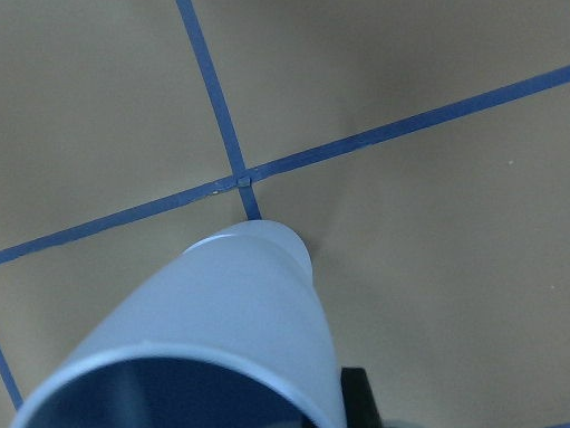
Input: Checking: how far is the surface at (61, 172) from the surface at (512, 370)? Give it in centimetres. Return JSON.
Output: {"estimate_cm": 35.6}
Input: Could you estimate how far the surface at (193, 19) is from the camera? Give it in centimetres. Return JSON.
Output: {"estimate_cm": 35.6}
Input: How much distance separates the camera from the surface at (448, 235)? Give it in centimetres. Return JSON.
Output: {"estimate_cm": 35.2}
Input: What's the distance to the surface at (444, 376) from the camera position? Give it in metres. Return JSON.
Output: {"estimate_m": 0.369}
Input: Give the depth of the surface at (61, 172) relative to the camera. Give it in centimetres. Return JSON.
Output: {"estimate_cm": 39.1}
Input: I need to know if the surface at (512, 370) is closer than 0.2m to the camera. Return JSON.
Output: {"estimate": false}
